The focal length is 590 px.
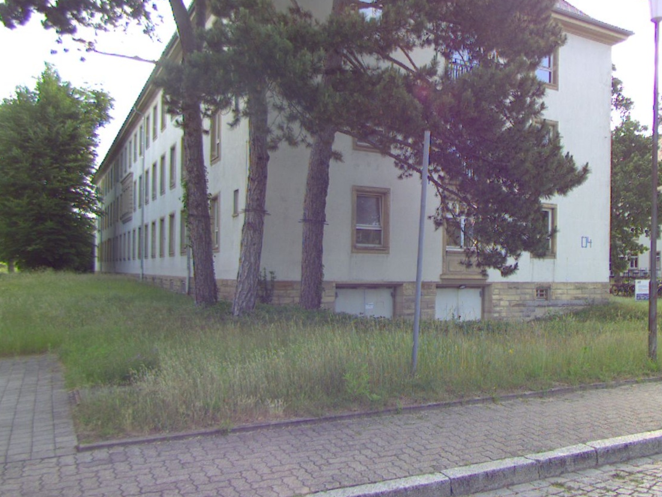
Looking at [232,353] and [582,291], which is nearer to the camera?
[232,353]

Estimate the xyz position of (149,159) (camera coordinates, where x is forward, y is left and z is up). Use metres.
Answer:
(38.13, 11.24, 5.32)

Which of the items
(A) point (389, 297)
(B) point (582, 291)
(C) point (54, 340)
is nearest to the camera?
(C) point (54, 340)

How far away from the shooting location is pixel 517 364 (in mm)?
7424

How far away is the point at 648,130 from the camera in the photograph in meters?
8.28

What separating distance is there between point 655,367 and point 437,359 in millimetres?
3253

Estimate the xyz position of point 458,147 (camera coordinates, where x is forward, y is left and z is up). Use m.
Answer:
(12.62, -2.77, 2.08)

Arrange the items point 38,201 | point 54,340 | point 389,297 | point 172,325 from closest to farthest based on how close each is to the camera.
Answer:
1. point 54,340
2. point 172,325
3. point 389,297
4. point 38,201

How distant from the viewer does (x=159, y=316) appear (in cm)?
1300

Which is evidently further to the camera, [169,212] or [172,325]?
[169,212]

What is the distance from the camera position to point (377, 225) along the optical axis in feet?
69.8

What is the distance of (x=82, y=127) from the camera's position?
47960 mm

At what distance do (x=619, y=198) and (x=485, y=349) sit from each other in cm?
3271

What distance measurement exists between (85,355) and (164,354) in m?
1.53

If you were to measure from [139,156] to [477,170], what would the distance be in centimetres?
3367

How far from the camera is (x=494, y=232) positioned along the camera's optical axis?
14018 millimetres

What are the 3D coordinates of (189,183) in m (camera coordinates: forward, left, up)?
(15.33, 3.53, 1.56)

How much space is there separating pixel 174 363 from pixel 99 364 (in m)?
0.97

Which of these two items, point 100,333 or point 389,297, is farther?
point 389,297

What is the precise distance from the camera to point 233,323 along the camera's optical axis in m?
11.5

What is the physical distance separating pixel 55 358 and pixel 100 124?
164 ft

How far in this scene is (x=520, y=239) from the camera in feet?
46.8

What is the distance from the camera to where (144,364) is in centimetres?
708
